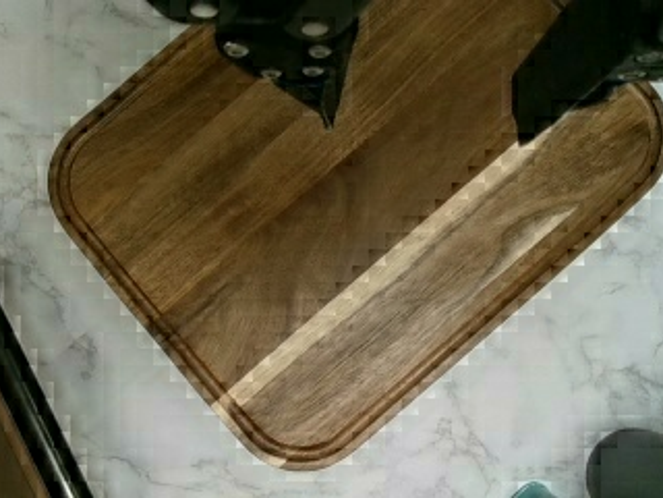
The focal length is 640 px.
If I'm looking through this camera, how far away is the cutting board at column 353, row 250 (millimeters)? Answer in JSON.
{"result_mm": 463}

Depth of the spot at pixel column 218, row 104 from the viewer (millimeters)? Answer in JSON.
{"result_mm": 469}

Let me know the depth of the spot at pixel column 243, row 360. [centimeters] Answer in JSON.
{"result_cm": 45.6}

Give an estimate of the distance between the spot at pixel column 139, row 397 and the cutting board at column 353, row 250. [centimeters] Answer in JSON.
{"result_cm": 19.1}

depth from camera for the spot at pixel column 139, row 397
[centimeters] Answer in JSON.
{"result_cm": 46.7}

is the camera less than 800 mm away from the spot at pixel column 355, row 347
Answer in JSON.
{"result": true}

